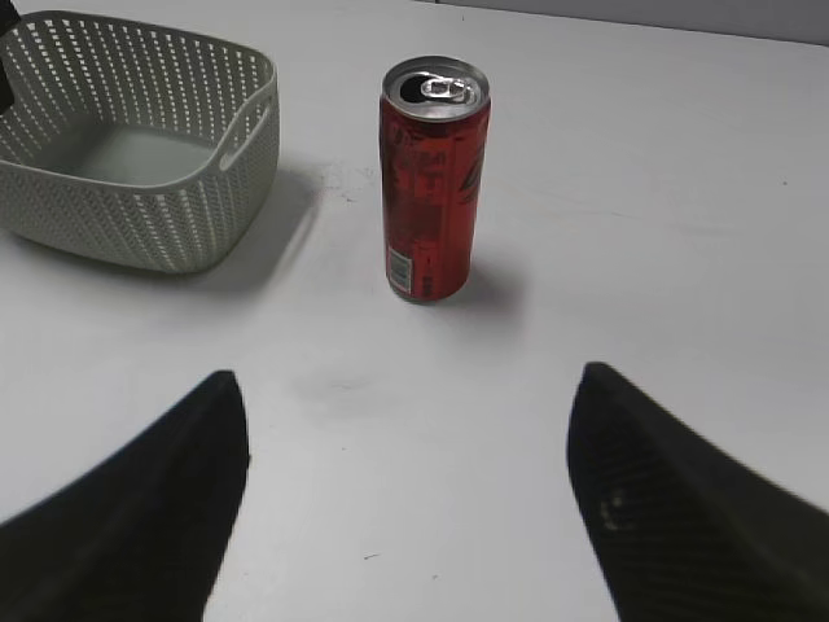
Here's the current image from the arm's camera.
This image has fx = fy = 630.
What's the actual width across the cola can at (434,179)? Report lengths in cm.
5.1cm.
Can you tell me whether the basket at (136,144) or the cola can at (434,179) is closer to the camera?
The cola can.
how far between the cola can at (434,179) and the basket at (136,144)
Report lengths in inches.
11.3in.
